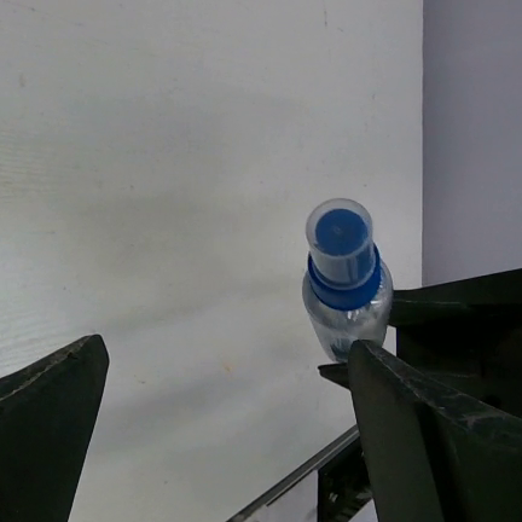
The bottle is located 4.2 centimeters from the end effector's fingertips.
